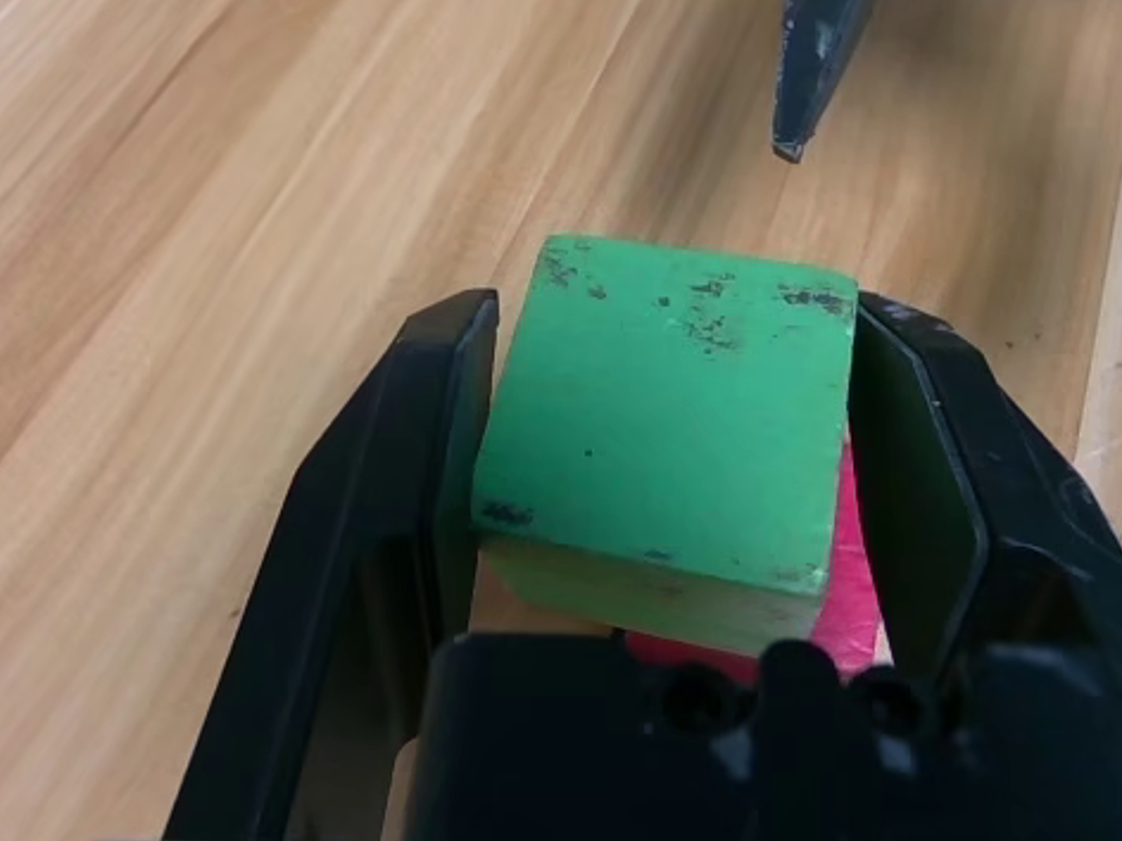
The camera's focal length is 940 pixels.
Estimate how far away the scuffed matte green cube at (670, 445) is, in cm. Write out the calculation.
True span ~ 3.8 cm
Edge pixels: (489, 420), (838, 468)
Span in the image = sqrt((838 - 489)**2 + (468 - 420)**2) = 352 px
Distance = focal length * true span / span in the image = 940 * 3.8 / 352 = 10.1 cm
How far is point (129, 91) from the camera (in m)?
0.259
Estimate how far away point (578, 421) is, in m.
0.105
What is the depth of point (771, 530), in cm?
9.6
